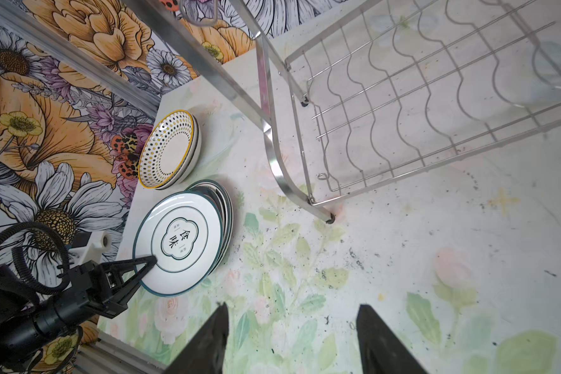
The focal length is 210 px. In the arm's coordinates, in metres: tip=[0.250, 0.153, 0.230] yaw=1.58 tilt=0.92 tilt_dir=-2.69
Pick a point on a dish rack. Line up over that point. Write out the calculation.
Dish rack: at (434, 79)
Spot straight below the gripper: (373, 288)
Gap right in the image ≈ 0.120 m
Gap up in the image ≈ 0.269 m
Image right, in the arm's axes = (cos(yaw), sin(yaw)) = (cos(1.58), sin(1.58)) = (-0.009, 1.000)
Image up, in the arm's axes = (-sin(yaw), cos(yaw)) = (-1.000, -0.009)
Move = gap right × image right + gap up × image up = 0.120 × (-0.009, 1.000) + 0.269 × (-1.000, -0.009) = (-0.270, 0.118) m
Target = tip + move = (0.250, 0.153) + (-0.270, 0.118) = (-0.020, 0.271) m
Length of the move = √((-0.270)² + 0.118²) = 0.295 m
Lined up already (within 0.02 m)? 0.295 ≥ 0.02, so no
